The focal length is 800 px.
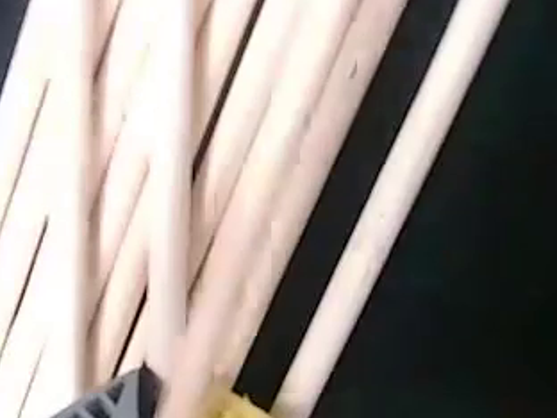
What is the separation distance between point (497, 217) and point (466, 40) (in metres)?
0.029

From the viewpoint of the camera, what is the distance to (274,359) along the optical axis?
0.146 m

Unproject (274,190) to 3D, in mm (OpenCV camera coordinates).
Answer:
(-1, -3, 135)

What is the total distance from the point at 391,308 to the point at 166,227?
1.63 inches

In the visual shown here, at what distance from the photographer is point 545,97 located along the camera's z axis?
0.433 ft

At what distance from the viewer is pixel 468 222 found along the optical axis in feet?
0.449

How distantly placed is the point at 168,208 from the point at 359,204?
3.2 cm

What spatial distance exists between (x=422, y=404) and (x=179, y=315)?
0.047 m

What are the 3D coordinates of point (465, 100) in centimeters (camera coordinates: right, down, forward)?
(2.9, -1.7, 13.2)

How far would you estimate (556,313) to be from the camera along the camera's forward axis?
0.460ft

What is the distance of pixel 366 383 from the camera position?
5.69 inches

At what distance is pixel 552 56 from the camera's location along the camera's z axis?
0.428 ft

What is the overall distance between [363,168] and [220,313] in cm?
3.4

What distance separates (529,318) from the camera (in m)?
0.141

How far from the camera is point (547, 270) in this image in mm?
139

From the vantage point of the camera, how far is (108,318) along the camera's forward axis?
0.149m

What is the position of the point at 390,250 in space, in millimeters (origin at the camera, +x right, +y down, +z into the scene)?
(19, 7, 138)
